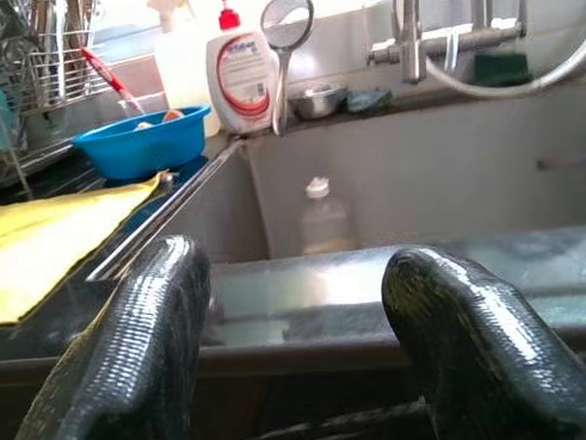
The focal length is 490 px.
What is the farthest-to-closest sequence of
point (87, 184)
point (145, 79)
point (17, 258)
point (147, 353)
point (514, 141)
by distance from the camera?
point (145, 79)
point (514, 141)
point (87, 184)
point (17, 258)
point (147, 353)

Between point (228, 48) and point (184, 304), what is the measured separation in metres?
0.605

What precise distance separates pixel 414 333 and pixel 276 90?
1.946 feet

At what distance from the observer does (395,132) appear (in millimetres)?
640

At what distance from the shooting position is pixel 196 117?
53.4cm

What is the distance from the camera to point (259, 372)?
19.8cm

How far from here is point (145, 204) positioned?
16.91 inches

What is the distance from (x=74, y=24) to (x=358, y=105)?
0.392 m

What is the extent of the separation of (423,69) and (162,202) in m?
0.268

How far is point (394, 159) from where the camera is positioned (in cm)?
65.3

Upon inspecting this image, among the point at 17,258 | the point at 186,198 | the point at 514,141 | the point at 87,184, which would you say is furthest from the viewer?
the point at 514,141

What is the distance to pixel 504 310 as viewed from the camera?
0.224 ft

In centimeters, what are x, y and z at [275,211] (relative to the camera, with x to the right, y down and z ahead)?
(-2.7, -1.3, 69.9)

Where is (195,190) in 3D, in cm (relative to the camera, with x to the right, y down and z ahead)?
(-9.9, -3.0, 47.7)

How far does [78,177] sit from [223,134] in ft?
0.685

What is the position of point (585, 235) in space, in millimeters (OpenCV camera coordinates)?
(137, 7, 231)

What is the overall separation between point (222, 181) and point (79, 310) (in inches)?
12.09

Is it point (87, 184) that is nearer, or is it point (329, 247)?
point (87, 184)

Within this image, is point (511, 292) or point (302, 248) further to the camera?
point (302, 248)

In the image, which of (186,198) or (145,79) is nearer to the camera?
(186,198)

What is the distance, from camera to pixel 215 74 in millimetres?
643

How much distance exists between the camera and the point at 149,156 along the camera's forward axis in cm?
51.6

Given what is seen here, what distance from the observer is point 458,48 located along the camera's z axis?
23.78 inches
